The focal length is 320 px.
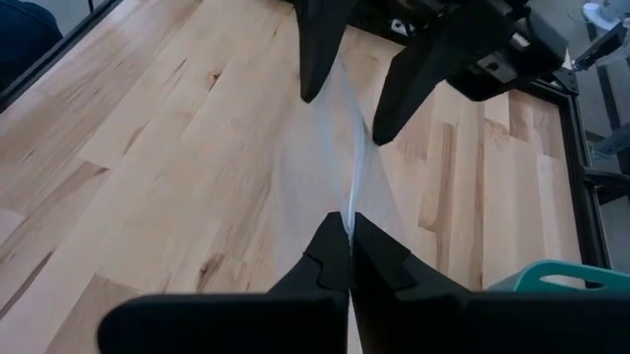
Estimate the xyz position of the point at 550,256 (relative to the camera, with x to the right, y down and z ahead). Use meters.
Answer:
(0.308, 0.104, 0.410)

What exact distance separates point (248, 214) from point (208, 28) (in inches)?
12.01

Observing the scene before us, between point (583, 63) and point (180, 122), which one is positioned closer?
point (180, 122)

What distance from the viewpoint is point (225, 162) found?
0.381 meters

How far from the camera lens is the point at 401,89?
0.146 meters

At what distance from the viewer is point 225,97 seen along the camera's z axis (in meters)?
0.425

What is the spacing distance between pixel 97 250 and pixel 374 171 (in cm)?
31.9

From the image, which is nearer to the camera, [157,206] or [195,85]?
[157,206]

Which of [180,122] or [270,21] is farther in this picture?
[270,21]

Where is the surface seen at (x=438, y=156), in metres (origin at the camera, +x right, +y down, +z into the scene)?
(0.177, -0.027, 0.449)

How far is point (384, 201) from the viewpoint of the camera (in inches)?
15.69

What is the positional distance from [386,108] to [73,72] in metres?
0.428

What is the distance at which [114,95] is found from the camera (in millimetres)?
393

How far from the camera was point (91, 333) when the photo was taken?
0.278 metres

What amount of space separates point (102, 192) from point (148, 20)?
276mm

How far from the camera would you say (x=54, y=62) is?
15.62 inches

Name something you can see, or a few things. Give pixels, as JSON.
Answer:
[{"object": "clear bag", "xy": [340, 158]}]

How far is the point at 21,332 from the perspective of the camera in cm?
26.9
